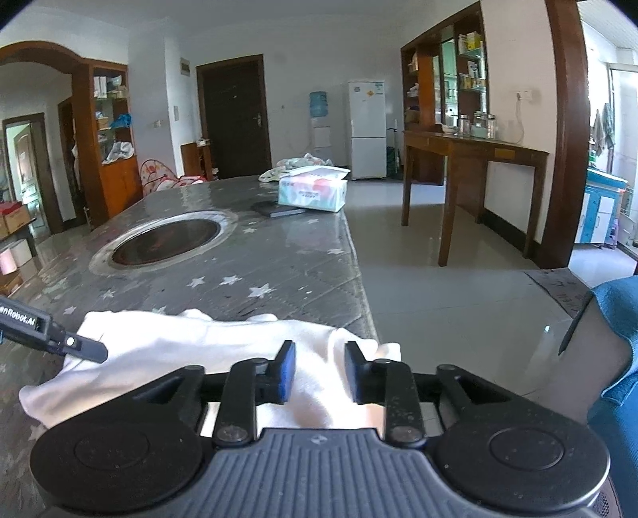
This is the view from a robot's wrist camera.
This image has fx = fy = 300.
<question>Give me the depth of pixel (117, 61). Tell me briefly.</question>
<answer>Looks like 2.29 m.</answer>
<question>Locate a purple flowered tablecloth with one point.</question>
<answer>I can't see the purple flowered tablecloth here.</answer>
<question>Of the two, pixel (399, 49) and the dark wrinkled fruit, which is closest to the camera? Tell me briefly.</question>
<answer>This photo doesn't show any dark wrinkled fruit.</answer>
